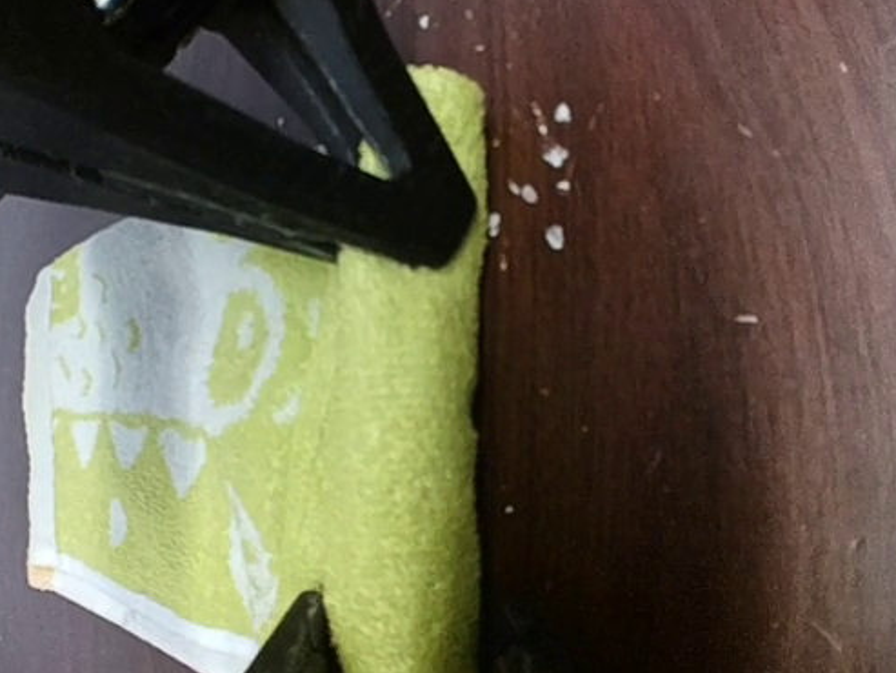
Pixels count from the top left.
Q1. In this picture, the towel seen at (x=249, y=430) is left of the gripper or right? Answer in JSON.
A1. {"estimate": "left"}

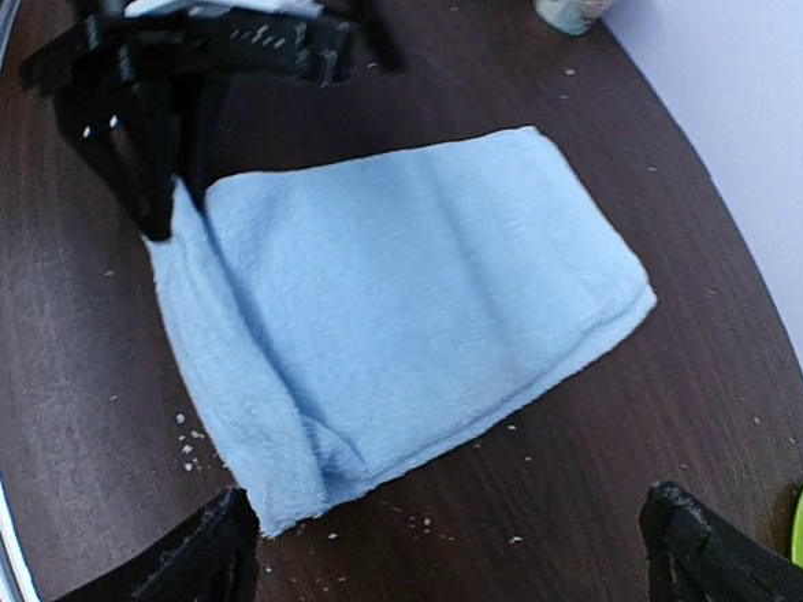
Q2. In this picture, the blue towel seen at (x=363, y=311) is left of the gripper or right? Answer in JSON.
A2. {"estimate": "left"}

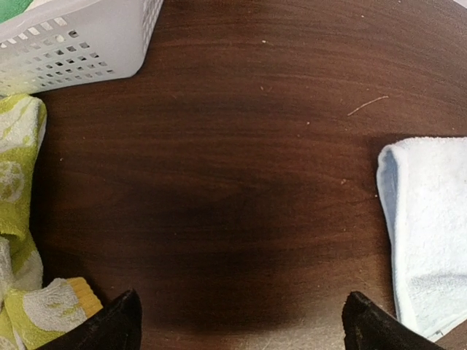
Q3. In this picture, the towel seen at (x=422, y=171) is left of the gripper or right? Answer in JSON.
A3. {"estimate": "right"}

